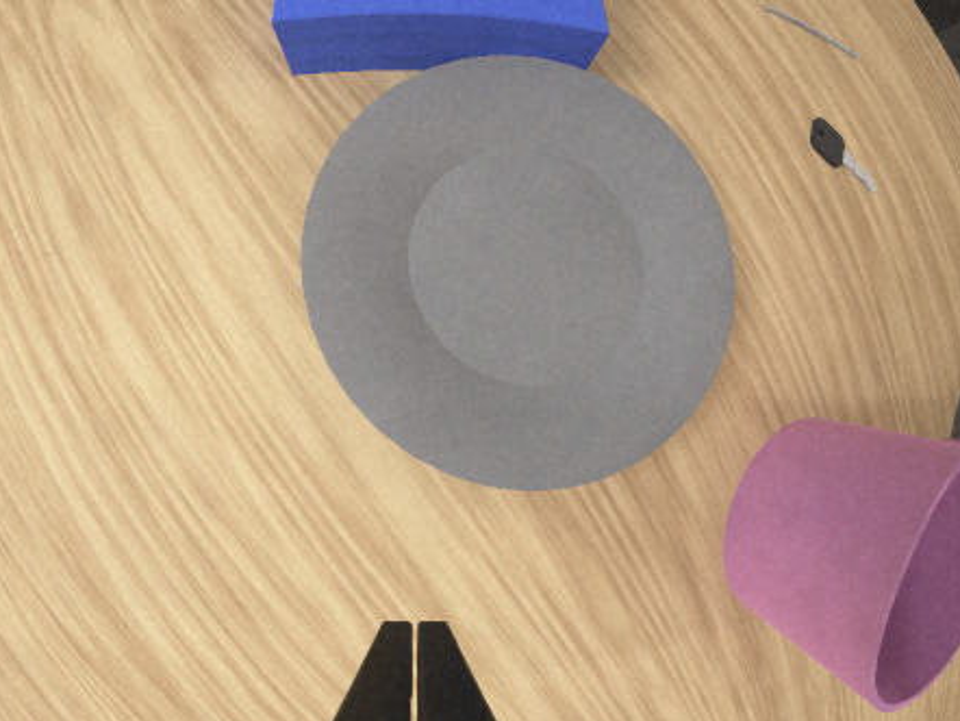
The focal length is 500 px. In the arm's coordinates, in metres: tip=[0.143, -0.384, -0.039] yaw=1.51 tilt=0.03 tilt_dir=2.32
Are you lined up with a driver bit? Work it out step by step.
Driver bit: pixel (811, 29)
Going straight down, the gripper lands at: (411, 551)
Offset right in the picture ≈ 0.202 m
Offset up in the picture ≈ 0.243 m
Picture right, in the arm's axes = (cos(yaw), sin(yaw)) = (cos(1.51), sin(1.51)) = (0.061, 0.998)
Picture up, in the arm's axes = (-sin(yaw), cos(yaw)) = (-0.998, 0.061)
Move = offset right × picture right + offset up × picture up = 0.202 × (0.061, 0.998) + 0.243 × (-0.998, 0.061) = (-0.230, 0.216) m
Target = tip + move = (0.143, -0.384) + (-0.230, 0.216) = (-0.087, -0.168) m
Distance to move = √((-0.230)² + 0.216²) = 0.316 m
Lined up (within 0.02 m)? 0.316 ≥ 0.02, so no
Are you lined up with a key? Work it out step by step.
Key: pixel (837, 153)
Going straight down, the gripper lands at: (411, 551)
Offset right in the picture ≈ 0.192 m
Offset up in the picture ≈ 0.166 m
Picture right, in the arm's axes = (cos(yaw), sin(yaw)) = (cos(1.51), sin(1.51)) = (0.061, 0.998)
Picture up, in the arm's axes = (-sin(yaw), cos(yaw)) = (-0.998, 0.061)
Move = offset right × picture right + offset up × picture up = 0.192 × (0.061, 0.998) + 0.166 × (-0.998, 0.061) = (-0.154, 0.202) m
Target = tip + move = (0.143, -0.384) + (-0.154, 0.202) = (-0.011, -0.182) m
Distance to move = √((-0.154)² + 0.202²) = 0.254 m
Lined up (within 0.02 m)? 0.254 ≥ 0.02, so no
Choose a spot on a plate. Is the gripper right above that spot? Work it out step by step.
Plate: pixel (518, 272)
Going straight down, the gripper lands at: (411, 551)
Offset right in the picture ≈ 0.032 m
Offset up in the picture ≈ 0.092 m
Picture right, in the arm's axes = (cos(yaw), sin(yaw)) = (cos(1.51), sin(1.51)) = (0.061, 0.998)
Picture up, in the arm's axes = (-sin(yaw), cos(yaw)) = (-0.998, 0.061)
Move = offset right × picture right + offset up × picture up = 0.032 × (0.061, 0.998) + 0.092 × (-0.998, 0.061) = (-0.090, 0.038) m
Target = tip + move = (0.143, -0.384) + (-0.090, 0.038) = (0.053, -0.346) m
Distance to move = √((-0.090)² + 0.038²) = 0.098 m
Lined up (within 0.02 m)? 0.098 ≥ 0.02, so no
